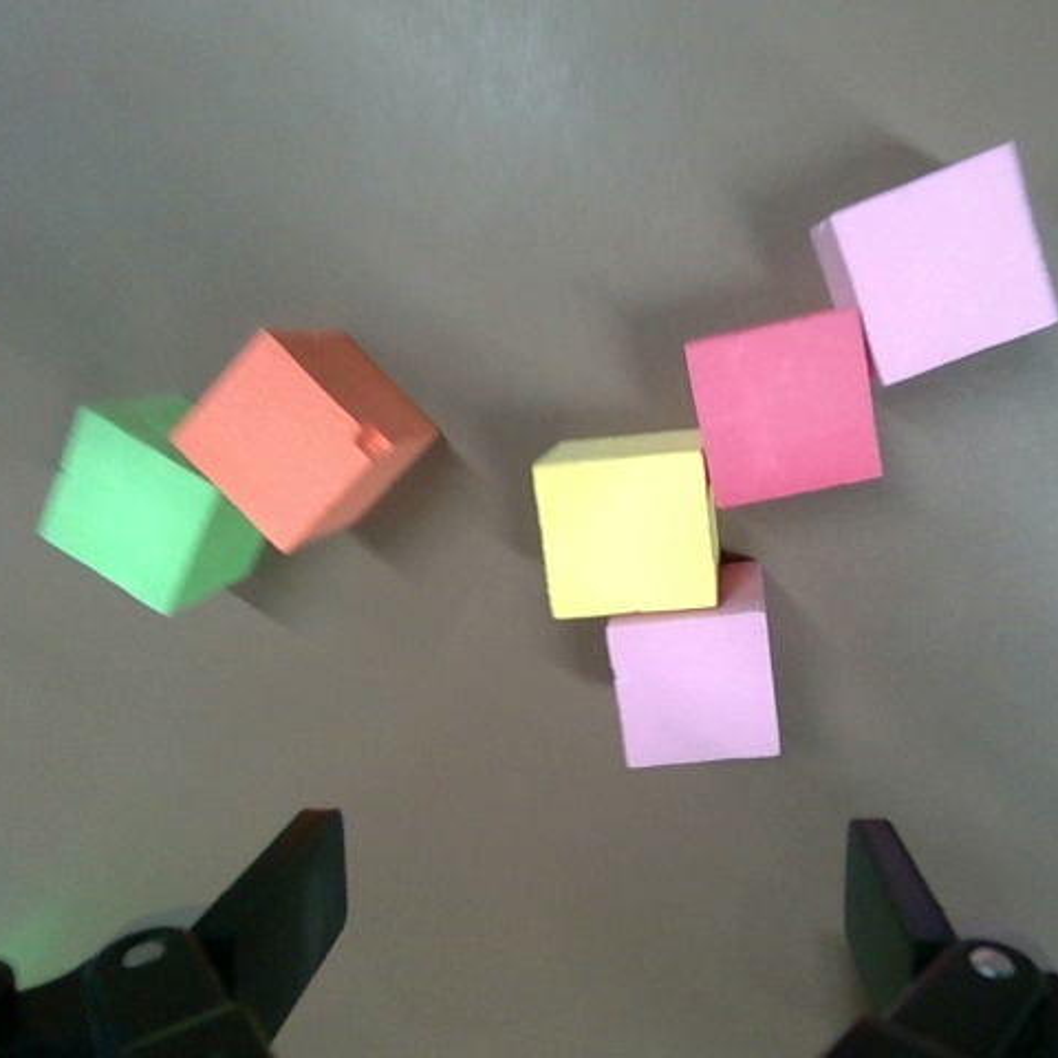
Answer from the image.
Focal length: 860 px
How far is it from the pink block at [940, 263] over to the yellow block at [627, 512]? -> 0.135 metres
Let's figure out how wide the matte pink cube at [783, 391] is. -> 0.060 metres
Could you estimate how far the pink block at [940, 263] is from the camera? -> 0.280 metres
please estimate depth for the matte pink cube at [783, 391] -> 0.296 metres
